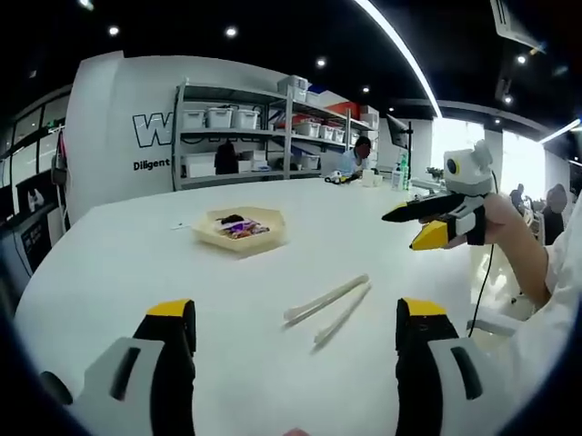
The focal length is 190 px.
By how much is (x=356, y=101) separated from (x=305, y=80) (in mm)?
2471

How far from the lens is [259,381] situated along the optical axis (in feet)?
0.393

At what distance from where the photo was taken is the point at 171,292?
0.214m

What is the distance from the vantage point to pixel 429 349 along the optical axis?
49 millimetres

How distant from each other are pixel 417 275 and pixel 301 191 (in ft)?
2.507

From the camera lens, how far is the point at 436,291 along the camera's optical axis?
0.227 m

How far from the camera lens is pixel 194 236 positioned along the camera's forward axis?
39.5cm

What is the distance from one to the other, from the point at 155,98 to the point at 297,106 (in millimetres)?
2228

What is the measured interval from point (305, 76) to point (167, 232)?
3.931m

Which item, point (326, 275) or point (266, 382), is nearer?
point (266, 382)

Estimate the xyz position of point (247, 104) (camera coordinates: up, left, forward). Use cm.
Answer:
(183.0, 76.6, 263.9)

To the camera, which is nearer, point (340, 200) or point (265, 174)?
point (340, 200)

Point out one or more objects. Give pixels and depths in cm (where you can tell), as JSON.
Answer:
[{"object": "broad white round table", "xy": [109, 263]}, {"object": "shallow hexagonal beige tray", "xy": [240, 229], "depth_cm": 41.5}, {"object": "tabletop", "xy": [127, 263]}]

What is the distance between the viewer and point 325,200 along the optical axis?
2.608ft

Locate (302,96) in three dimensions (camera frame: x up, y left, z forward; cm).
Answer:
(186.1, -10.4, 251.2)

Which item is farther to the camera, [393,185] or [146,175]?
[146,175]

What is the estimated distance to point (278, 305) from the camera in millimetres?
220

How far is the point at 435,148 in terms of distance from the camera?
157.72 inches
